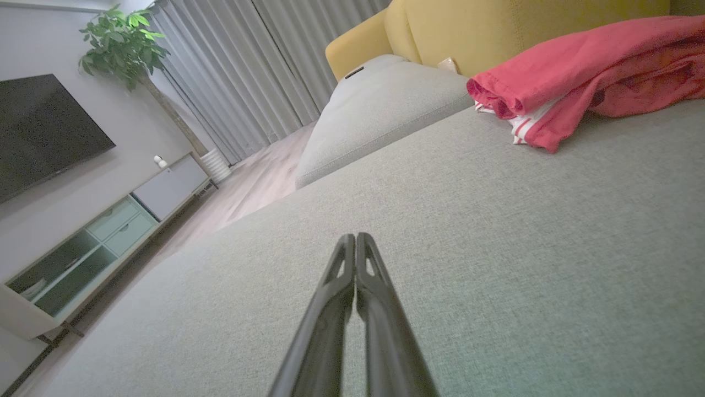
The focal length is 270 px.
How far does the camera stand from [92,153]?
224.1 centimetres

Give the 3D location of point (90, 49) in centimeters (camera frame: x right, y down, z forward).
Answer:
(-268.7, -174.8, 260.8)

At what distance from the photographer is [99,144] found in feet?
7.62

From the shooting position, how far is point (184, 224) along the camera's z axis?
2.58m

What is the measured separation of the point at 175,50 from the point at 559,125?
4.51 metres

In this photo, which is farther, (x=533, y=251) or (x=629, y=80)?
(x=629, y=80)

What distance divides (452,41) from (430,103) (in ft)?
1.13

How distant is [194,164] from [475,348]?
339.2cm

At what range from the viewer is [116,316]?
18.02 inches

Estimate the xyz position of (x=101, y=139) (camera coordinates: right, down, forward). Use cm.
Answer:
(-226.2, -73.0, 235.7)

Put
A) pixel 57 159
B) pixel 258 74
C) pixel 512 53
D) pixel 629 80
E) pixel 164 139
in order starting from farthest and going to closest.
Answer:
pixel 258 74 → pixel 164 139 → pixel 57 159 → pixel 512 53 → pixel 629 80

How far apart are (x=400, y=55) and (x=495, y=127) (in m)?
1.98

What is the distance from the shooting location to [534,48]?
30.1cm

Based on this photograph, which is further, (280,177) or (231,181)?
(231,181)

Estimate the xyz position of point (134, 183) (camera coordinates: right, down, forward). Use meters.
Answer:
(-2.148, -0.363, 2.609)

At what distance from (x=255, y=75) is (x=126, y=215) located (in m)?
2.45

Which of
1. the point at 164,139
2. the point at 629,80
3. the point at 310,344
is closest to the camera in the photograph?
the point at 310,344

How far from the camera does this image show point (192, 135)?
331.0cm

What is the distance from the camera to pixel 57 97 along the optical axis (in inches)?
82.78

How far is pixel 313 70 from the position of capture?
11.590ft

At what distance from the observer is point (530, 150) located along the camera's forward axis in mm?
254

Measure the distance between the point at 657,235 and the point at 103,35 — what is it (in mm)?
3982

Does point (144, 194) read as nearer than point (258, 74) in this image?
Yes
